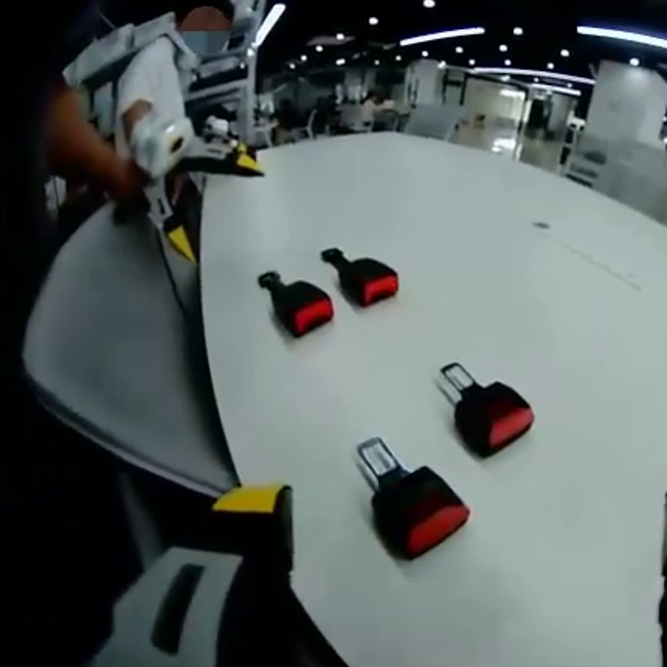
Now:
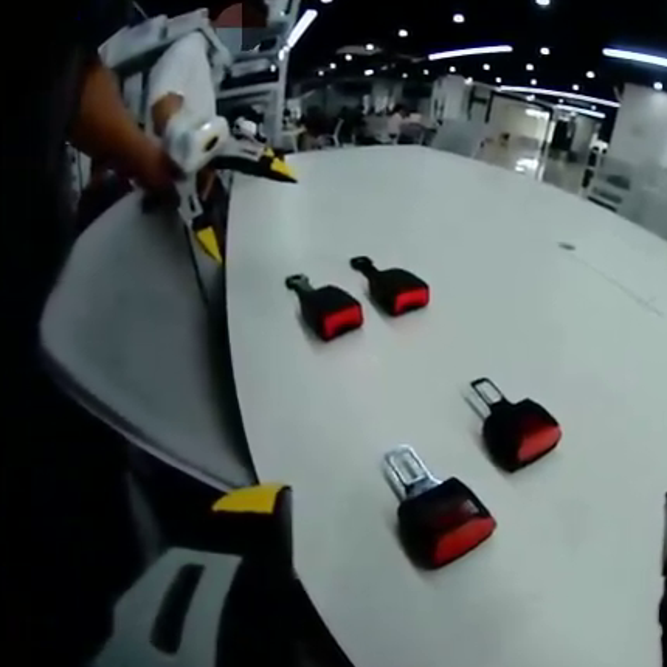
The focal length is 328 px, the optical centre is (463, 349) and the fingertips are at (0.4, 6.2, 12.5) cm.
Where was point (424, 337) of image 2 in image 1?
[394, 325]
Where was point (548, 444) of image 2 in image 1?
[520, 427]
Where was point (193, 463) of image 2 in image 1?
[175, 469]
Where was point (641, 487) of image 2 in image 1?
[622, 469]
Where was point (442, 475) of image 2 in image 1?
[414, 464]
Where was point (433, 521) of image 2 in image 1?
[406, 511]
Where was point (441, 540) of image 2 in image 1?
[414, 530]
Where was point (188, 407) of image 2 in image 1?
[168, 414]
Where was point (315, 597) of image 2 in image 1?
[301, 594]
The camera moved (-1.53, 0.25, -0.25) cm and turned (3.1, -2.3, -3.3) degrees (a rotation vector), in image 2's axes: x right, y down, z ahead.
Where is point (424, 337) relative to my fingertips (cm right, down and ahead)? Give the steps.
Match in image 1: (394, 325)
Lens distortion: small
Without the rotation = (394, 325) rotated by (-3.1, 2.3, 3.3) degrees = (409, 339)
Disparity in x = 409 - 424 = -15 px
Pixels from centre = 409 - 463 = -54 px
Depth = (focal length * move right - pixels from centre * move ahead) / disparity = (328 * (-1.53) - (-54) * (-0.25)) / (-15) = (-501.84 - 13.5) / (-15) = -515.34 / (-15) = 34.4 cm
Right of the camera = (x - centre x) * depth / focal length = (424 - 463) * 34.4 / 328 = -4.1 cm
Down from the camera = (y - centre y) * depth / focal length = (337 - 349) * 34.4 / 328 = -1.3 cm
From the fingertips = (right, down, depth) - fingertips = (-4.1, -1.3, 34.4) - (0.4, 6.2, 12.5) = (-4.5, -7.5, 21.9) cm
Between the fingers? no
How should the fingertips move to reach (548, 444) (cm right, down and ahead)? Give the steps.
Match in image 1: (520, 427)
Lens distortion: too large to triangulate
Estimated depth: about 23.9 cm
Right of the camera: about 6.5 cm
Down from the camera: about 7.3 cm
From the fingertips = (right, down, depth) - fingertips = (6.5, 7.3, 23.9) - (0.4, 6.2, 12.5) = (6.1, 1.1, 11.4) cm
Between the fingers? no
